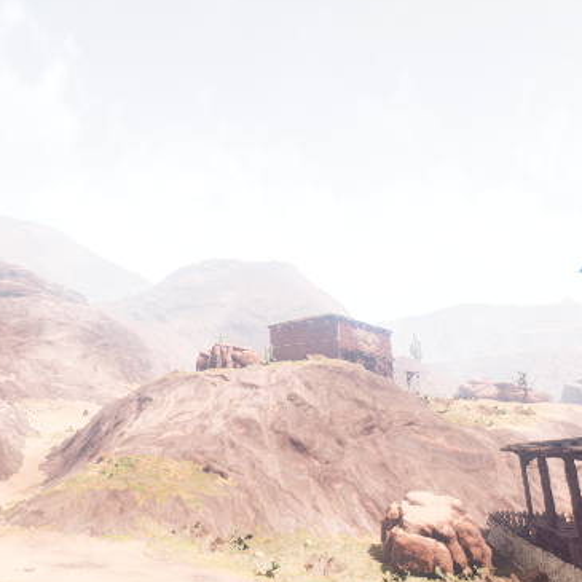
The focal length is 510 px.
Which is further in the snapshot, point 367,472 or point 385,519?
point 367,472

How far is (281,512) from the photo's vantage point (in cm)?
2219

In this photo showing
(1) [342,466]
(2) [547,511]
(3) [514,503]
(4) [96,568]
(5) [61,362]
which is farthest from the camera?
(5) [61,362]

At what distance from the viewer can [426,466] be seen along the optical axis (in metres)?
26.8

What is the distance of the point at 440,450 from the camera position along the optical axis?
28189 millimetres

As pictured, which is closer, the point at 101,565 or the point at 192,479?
the point at 101,565

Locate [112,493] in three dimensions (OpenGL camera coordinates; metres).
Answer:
(-7.35, -8.19, -20.53)

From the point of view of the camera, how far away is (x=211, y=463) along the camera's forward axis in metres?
24.4

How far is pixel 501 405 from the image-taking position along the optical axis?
44235 mm

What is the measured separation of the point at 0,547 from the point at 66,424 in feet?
86.5

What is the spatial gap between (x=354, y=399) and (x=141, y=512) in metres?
13.5

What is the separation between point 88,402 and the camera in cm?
5211

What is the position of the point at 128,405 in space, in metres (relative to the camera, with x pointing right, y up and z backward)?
(-10.67, -7.40, -32.47)

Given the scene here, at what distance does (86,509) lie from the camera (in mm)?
19814

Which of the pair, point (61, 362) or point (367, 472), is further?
point (61, 362)

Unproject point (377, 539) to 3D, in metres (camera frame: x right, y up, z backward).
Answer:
(3.26, -9.94, -21.84)

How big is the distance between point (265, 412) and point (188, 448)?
4606 millimetres

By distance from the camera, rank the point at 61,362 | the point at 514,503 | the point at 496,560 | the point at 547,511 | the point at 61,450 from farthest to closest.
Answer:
the point at 61,362, the point at 61,450, the point at 514,503, the point at 547,511, the point at 496,560

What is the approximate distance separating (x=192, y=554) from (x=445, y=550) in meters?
7.92

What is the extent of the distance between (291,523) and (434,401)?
22.3 meters

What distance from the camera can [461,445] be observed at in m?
29.4

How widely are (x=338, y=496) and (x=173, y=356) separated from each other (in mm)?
51603

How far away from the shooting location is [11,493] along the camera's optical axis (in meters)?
26.2
